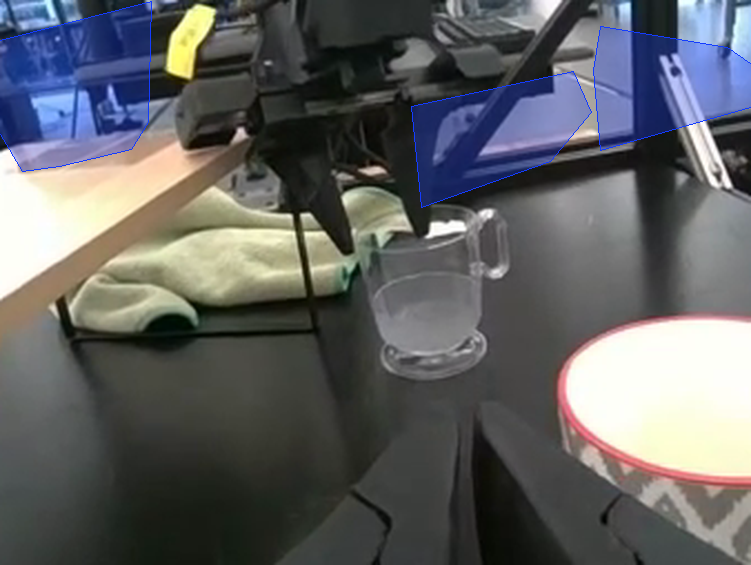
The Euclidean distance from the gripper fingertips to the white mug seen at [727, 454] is 0.095 m.
